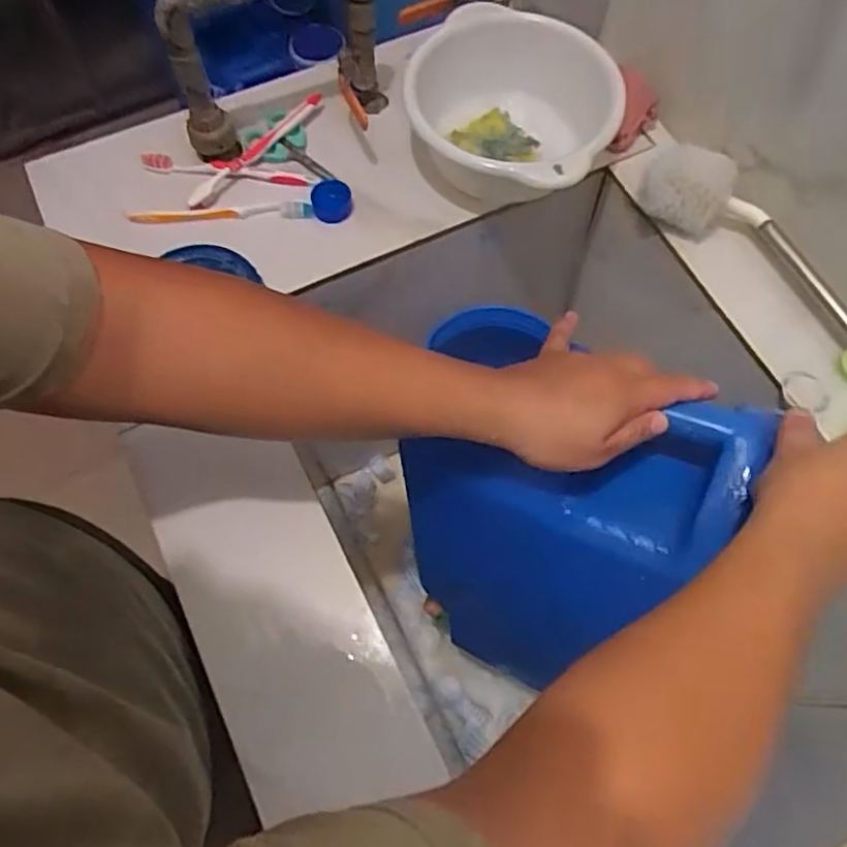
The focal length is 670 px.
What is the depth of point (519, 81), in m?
0.62
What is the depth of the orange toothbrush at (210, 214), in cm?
65.7
